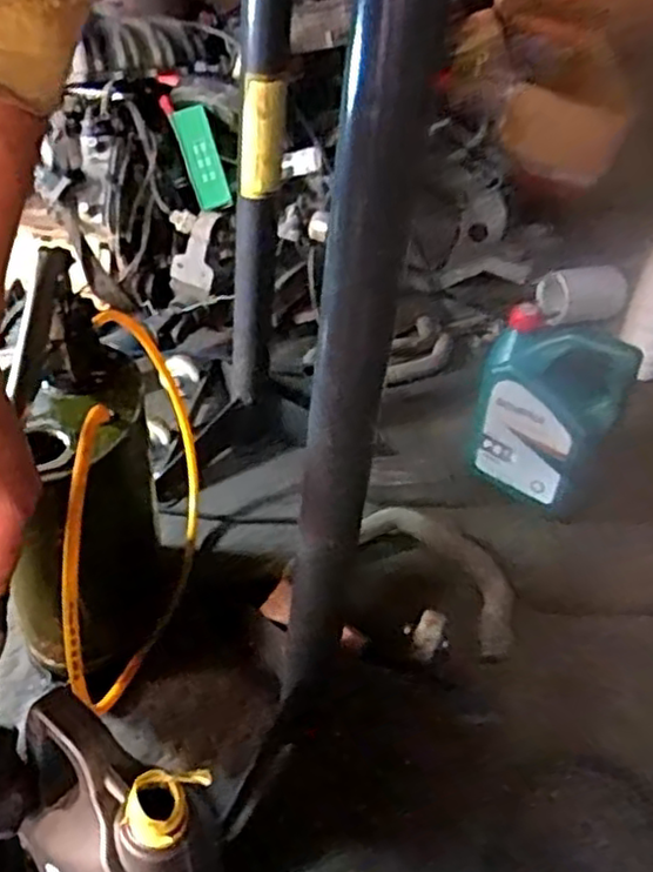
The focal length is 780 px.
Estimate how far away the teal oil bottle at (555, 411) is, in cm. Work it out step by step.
Edge pixels: (580, 324), (508, 494)
Physical size ≈ 28.6 cm
Size in the image = √((580 − 508)² + (494 − 324)²) = 185 px
Depth = focal length × physical size ÷ size in the image = 780 × 28.6 ÷ 185 = 120.6 cm
